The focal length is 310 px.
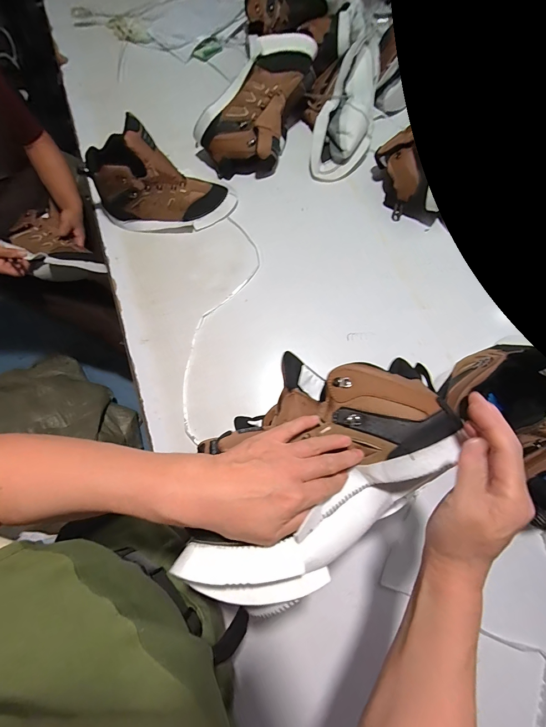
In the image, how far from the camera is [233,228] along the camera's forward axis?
2.271 ft

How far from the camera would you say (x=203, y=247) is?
2.231 feet

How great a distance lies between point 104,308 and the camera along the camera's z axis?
97.4 cm

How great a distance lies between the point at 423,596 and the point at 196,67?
1.273m

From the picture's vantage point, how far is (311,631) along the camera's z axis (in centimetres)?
46.2

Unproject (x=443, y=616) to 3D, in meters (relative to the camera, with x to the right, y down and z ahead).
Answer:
(0.127, 0.190, 0.232)

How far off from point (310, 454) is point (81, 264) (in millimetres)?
768

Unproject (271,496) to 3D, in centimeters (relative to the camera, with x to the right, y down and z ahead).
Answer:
(-0.1, 10.6, 24.7)

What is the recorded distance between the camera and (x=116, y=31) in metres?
0.923

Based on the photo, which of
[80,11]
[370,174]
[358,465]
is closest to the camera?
[358,465]

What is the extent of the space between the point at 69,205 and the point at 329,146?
67.9cm

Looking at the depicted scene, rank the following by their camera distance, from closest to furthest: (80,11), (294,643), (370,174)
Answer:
(294,643) < (370,174) < (80,11)

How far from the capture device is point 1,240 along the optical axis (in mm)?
736

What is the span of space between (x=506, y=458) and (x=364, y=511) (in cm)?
13.3

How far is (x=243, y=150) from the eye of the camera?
0.683 metres

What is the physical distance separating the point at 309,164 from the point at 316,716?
3.283ft

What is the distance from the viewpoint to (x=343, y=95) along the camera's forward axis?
0.666m

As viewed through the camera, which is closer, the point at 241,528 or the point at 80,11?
the point at 241,528

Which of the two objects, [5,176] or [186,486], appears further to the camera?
[5,176]

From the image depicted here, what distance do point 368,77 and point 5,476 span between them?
37.53 inches

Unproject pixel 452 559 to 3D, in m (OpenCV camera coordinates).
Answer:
(0.138, 0.151, 0.238)

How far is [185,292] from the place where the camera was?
0.647 meters
